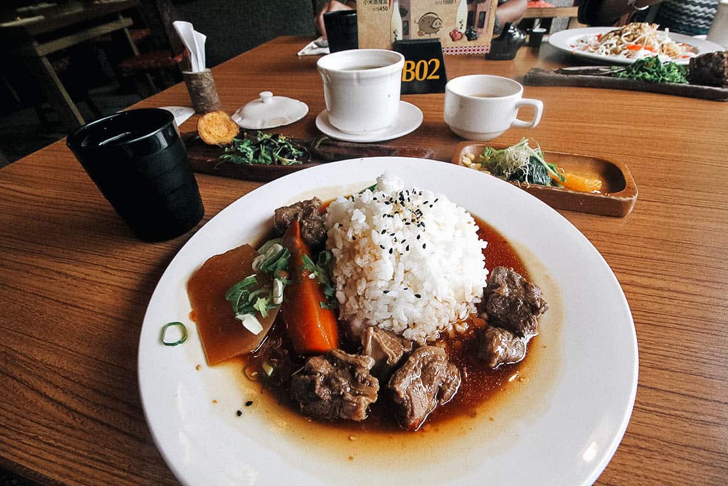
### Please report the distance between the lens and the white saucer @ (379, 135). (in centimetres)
46.4 cm

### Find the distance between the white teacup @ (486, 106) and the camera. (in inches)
16.8 in

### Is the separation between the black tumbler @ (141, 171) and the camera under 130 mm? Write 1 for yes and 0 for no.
0

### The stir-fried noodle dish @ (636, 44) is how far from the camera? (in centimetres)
62.7 cm

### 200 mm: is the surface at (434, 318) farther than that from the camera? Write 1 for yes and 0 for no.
1

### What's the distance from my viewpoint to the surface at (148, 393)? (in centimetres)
24.4 cm

